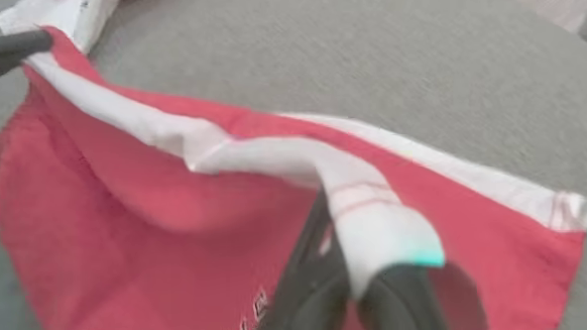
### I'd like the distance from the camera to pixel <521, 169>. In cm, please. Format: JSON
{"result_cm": 26}

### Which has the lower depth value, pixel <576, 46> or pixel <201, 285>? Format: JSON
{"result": "pixel <201, 285>"}

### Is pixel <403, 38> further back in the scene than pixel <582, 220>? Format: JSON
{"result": true}

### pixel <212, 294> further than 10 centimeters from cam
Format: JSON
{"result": true}

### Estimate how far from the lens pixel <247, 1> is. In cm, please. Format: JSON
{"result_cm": 40}

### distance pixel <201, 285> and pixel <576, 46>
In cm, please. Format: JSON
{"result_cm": 28}

